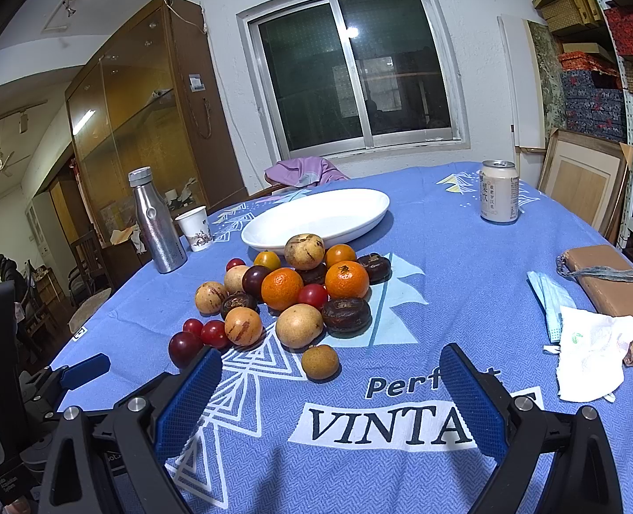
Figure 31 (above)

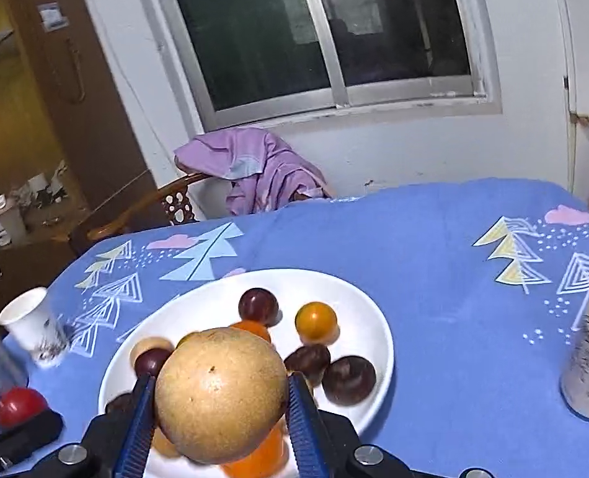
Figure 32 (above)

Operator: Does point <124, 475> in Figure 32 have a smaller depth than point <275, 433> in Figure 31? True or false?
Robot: True
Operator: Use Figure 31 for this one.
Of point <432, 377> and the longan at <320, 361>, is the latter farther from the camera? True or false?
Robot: True
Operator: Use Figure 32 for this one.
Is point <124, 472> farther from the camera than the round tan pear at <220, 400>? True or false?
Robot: False
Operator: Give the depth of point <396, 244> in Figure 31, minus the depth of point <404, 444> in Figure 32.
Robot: 12.2 centimeters
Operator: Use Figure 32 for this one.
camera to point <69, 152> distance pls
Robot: 105.1 centimeters
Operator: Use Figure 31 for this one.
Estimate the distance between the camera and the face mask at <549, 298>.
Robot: 17.0 centimeters
